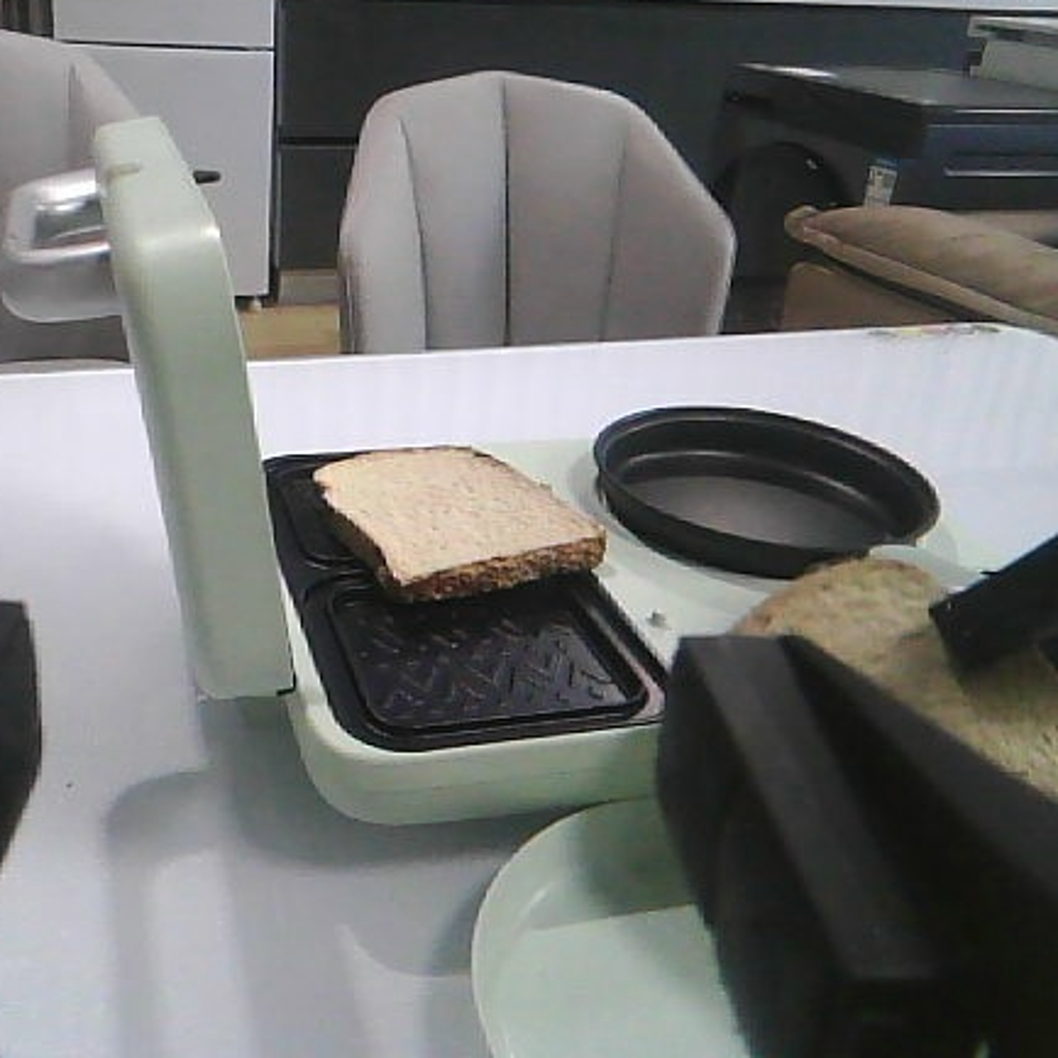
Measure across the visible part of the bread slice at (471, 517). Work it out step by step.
Physical size ~ 10.9 cm
Edges: (339, 532), (569, 507)
Apparent size = sqrt((569 - 339)**2 + (532 - 507)**2) = 231 px
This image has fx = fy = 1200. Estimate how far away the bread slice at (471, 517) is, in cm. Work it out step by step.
Distance from the camera = focal length * physical size / apparent size = 1200 * 10.9 / 231 = 56.6 cm
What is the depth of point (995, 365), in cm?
101.6
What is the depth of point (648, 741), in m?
0.437
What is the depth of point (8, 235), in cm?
42.2
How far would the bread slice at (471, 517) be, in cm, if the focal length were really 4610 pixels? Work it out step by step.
Distance from the camera = focal length * physical size / apparent size = 4610 * 10.9 / 231 = 217.5 cm
